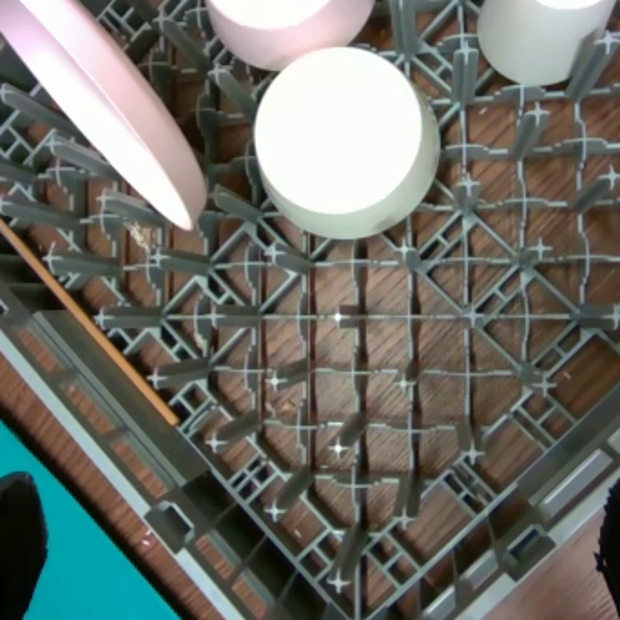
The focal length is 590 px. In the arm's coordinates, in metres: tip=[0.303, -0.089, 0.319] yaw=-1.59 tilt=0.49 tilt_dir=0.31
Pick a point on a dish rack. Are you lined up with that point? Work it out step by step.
Dish rack: at (421, 377)
Going straight down, the gripper lands at: (401, 356)
Gap right in the image ≈ 0.014 m
Gap up in the image ≈ -0.015 m
Image right, in the arm's axes = (cos(yaw), sin(yaw)) = (cos(-1.59), sin(-1.59)) = (-0.019, -1.000)
Image up, in the arm's axes = (-sin(yaw), cos(yaw)) = (1.000, -0.019)
Move = gap right * image right + gap up * image up = 0.014 * (-0.019, -1.000) + (-0.015) * (1.000, -0.019) = (-0.015, -0.014) m
New position = tip + move = (0.303, -0.089) + (-0.015, -0.014) = (0.288, -0.103) m
Length of the move = sqrt((-0.015)^2 + (-0.014)^2) = 0.021 m
Lined up (within 0.02 m)? 0.021 >= 0.02, so no
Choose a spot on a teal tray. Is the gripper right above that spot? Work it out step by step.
Teal tray: at (91, 586)
Going straight down, the gripper lands at: (401, 356)
Gap right in the image ≈ -0.238 m
Gap up in the image ≈ -0.185 m
Image right, in the arm's axes = (cos(yaw), sin(yaw)) = (cos(-1.59), sin(-1.59)) = (-0.019, -1.000)
Image up, in the arm's axes = (-sin(yaw), cos(yaw)) = (1.000, -0.019)
Move = gap right * image right + gap up * image up = -0.238 * (-0.019, -1.000) + (-0.185) * (1.000, -0.019) = (-0.180, 0.242) m
New position = tip + move = (0.303, -0.089) + (-0.180, 0.242) = (0.123, 0.153) m
Length of the move = sqrt((-0.180)^2 + 0.242^2) = 0.302 m
Lined up (within 0.02 m)? 0.302 >= 0.02, so no
